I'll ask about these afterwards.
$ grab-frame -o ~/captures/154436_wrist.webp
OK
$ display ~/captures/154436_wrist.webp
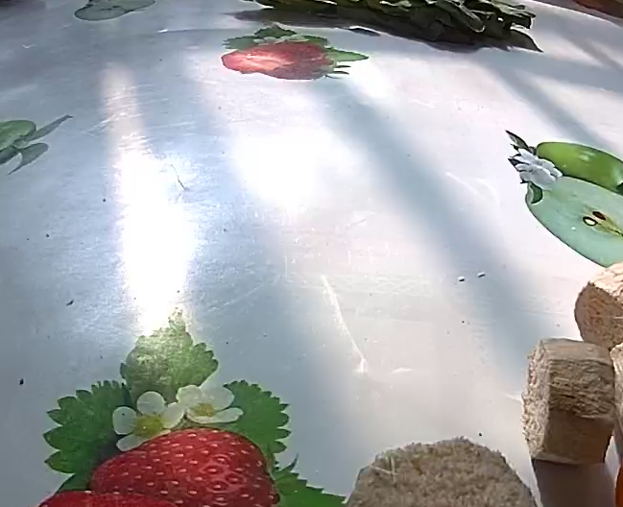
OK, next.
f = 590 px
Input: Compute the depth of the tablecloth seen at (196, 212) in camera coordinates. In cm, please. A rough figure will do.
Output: 19cm
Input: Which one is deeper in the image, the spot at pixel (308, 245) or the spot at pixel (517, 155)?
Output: the spot at pixel (517, 155)
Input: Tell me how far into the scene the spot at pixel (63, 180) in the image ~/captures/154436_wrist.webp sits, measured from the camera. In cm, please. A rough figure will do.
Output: 21cm
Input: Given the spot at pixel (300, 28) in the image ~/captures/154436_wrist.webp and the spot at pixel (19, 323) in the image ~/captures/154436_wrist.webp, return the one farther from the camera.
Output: the spot at pixel (300, 28) in the image ~/captures/154436_wrist.webp
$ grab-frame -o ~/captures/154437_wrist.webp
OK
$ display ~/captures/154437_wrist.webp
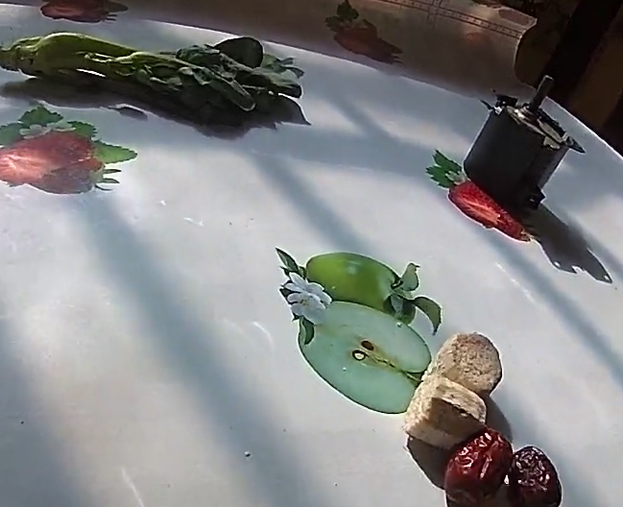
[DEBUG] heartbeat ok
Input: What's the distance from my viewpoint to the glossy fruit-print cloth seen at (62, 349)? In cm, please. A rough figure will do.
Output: 19cm
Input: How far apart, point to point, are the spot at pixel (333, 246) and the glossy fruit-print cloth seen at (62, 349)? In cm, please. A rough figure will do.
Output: 14cm
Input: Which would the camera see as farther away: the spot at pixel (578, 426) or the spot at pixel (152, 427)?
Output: the spot at pixel (578, 426)
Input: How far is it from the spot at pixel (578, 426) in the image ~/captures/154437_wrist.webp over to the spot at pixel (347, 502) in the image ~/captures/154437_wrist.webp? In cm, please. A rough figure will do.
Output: 13cm
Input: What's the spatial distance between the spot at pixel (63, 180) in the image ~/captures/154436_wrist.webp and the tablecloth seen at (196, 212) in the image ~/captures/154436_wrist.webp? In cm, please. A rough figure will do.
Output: 6cm
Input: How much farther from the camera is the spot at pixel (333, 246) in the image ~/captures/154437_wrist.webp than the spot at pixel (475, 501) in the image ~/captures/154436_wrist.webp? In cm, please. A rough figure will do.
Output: 19cm
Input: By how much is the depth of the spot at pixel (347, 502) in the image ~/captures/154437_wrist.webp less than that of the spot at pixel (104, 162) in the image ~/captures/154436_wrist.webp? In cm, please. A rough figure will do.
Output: 4cm
